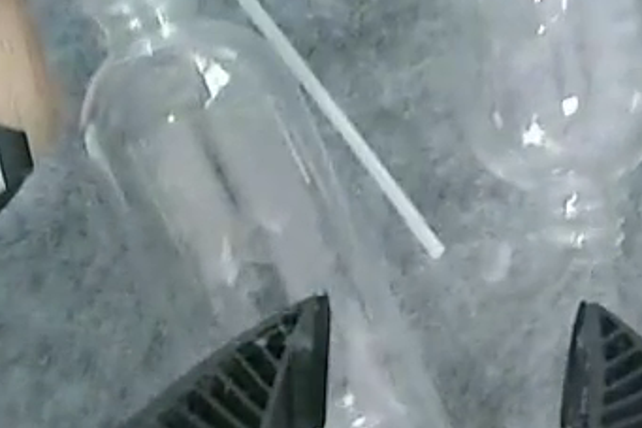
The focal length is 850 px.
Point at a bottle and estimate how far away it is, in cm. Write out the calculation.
Position in the image: (200, 134)
Opposite edges: (171, 273), (337, 189)
Size in the image = sqrt((337 - 171)**2 + (273 - 189)**2) = 186 px
Actual size ~ 4.1 cm
Distance from the camera = focal length * actual size / size in the image = 850 * 4.1 / 186 = 18.7 cm
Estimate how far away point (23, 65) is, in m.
0.183
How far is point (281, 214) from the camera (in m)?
0.189
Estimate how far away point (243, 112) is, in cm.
18.6
